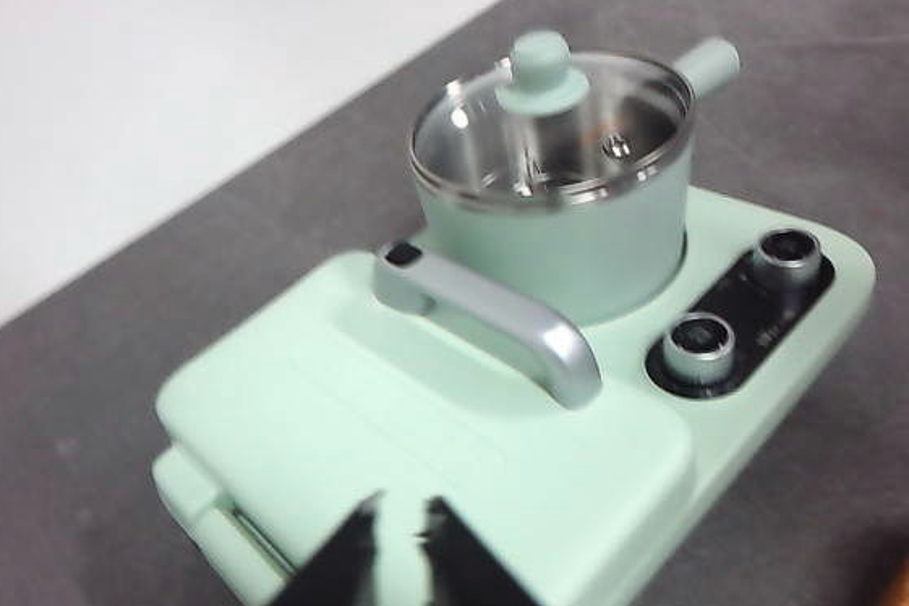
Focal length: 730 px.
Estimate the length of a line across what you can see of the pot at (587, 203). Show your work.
Real size ≈ 15.8 cm
Edge pixels: (422, 113), (686, 192)
Size in pixels = √((686 − 422)² + (192 − 113)²) = 276 px
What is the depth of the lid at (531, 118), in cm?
42.4
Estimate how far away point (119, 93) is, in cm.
66.1
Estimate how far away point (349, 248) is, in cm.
62.6
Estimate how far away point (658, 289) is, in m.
0.41
